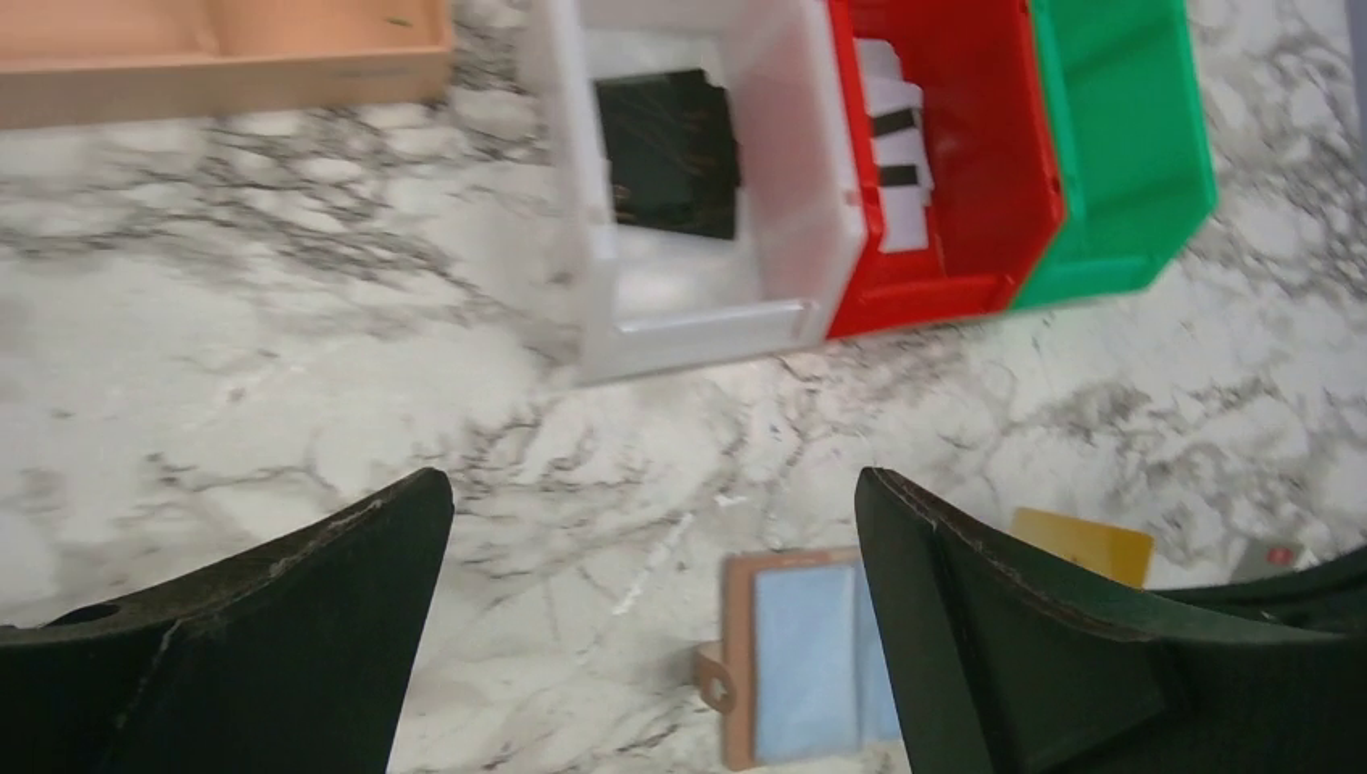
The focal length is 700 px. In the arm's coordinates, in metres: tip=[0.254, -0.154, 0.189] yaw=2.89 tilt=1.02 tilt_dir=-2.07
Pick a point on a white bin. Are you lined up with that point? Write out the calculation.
White bin: pixel (710, 278)
Spot straight below the gripper: (524, 473)
Offset right in the picture ≈ 0.089 m
Offset up in the picture ≈ 0.096 m
Picture right, in the arm's axes = (cos(yaw), sin(yaw)) = (cos(2.89), sin(2.89)) = (-0.969, 0.249)
Picture up, in the arm's axes = (-sin(yaw), cos(yaw)) = (-0.249, -0.969)
Move = offset right × picture right + offset up × picture up = 0.089 × (-0.969, 0.249) + 0.096 × (-0.249, -0.969) = (-0.110, -0.071) m
Goal = tip + move = (0.254, -0.154) + (-0.110, -0.071) = (0.144, -0.225) m
Distance to move = √((-0.110)² + (-0.071)²) = 0.131 m
Lined up (within 0.02 m)? 0.131 ≥ 0.02, so no
